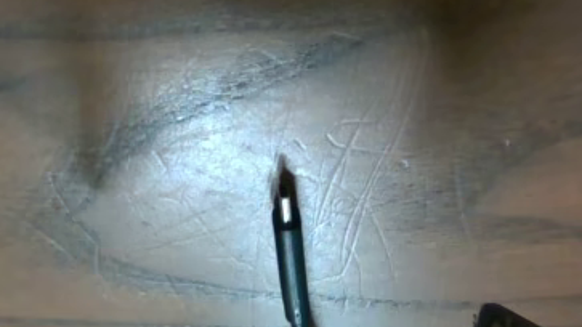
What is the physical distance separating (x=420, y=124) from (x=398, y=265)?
0.039 m

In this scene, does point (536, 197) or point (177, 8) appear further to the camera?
point (536, 197)

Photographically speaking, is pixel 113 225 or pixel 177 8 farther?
pixel 113 225

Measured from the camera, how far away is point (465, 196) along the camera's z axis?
12.6 cm

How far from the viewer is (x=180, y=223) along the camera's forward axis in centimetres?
12.5

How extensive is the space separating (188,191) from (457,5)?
0.225 ft

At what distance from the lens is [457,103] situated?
114 mm

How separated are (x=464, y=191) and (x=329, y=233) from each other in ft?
0.106

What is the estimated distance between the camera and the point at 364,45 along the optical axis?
106 mm

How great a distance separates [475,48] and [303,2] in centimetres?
3.6

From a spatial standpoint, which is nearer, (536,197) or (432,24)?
(432,24)

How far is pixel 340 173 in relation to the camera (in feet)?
0.396

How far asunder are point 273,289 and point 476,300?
0.053m

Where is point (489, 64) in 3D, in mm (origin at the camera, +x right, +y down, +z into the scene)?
(39, -20, 110)

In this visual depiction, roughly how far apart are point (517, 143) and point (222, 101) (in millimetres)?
65

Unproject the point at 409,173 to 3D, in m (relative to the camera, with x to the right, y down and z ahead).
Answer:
(0.026, 0.002, 0.122)

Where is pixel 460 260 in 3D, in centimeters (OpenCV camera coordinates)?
(4.2, 2.4, 13.5)

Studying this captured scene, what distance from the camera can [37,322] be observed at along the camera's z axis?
0.139m

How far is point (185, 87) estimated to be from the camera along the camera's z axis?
4.25 inches

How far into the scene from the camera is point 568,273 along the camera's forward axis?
0.139m

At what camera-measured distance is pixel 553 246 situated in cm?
13.5
